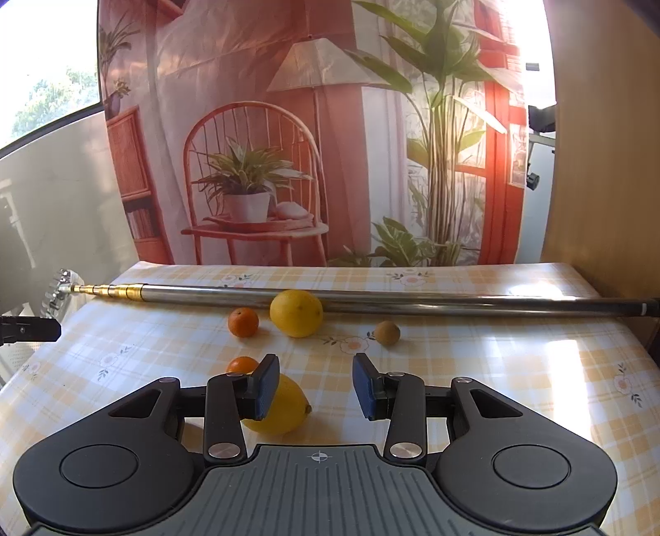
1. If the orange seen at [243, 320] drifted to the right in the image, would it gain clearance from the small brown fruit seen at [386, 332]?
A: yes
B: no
B
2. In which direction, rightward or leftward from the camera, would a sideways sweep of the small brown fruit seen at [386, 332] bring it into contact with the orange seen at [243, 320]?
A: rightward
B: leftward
B
